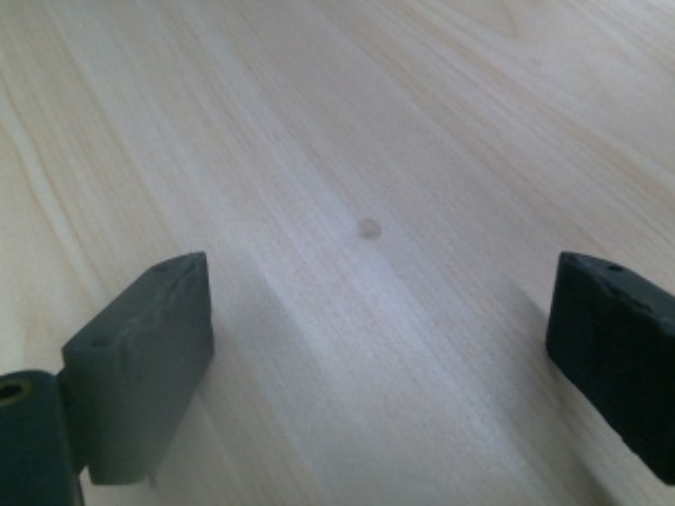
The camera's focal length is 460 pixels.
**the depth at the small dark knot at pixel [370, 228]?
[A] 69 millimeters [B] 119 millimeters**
[B] 119 millimeters

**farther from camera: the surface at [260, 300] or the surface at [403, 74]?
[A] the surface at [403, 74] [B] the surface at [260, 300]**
[A] the surface at [403, 74]

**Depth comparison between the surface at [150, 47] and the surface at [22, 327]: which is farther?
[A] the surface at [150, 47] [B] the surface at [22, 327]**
[A] the surface at [150, 47]

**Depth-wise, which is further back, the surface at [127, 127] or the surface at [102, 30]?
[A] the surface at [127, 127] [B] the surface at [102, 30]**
[B] the surface at [102, 30]

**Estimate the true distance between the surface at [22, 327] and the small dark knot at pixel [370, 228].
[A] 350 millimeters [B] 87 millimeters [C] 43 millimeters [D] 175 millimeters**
[B] 87 millimeters

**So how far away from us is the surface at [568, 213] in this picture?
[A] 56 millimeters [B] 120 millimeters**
[B] 120 millimeters

